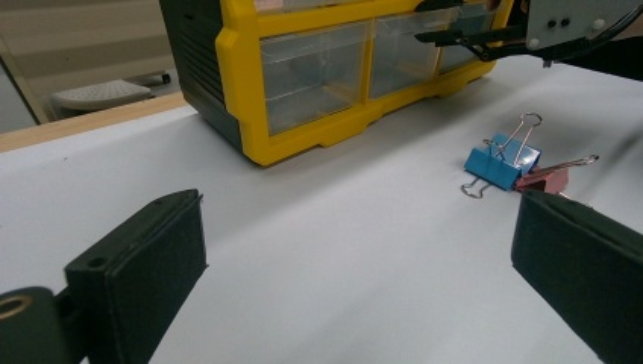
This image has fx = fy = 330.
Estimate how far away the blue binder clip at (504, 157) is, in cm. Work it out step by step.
Physical size: about 3.9 cm
Edges: (491, 140), (519, 177)
Size in the image = sqrt((519 - 491)^2 + (177 - 140)^2) = 46 px
Depth = focal length * physical size / size in the image = 330 * 3.9 / 46 = 28.0 cm
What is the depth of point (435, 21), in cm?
32.9
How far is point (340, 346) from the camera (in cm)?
16.8
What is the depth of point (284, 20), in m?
0.232
